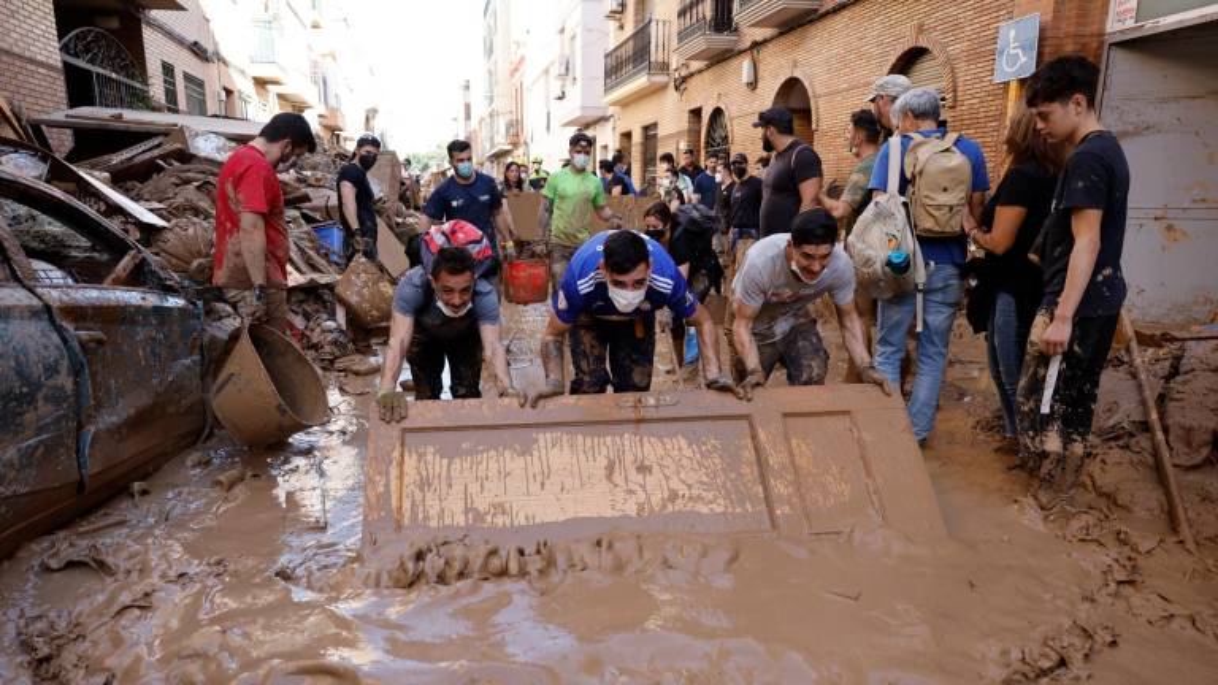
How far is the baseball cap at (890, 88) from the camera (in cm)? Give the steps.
Endpoints: (871, 88), (913, 85)
True span ≈ 22.6 cm
Span in the image = √((913 - 871)² + (88 - 85)²) = 42 px
Focal length ≈ 740 px
Distance = focal length × true span / span in the image = 740 × 22.6 / 42 = 398.2 cm
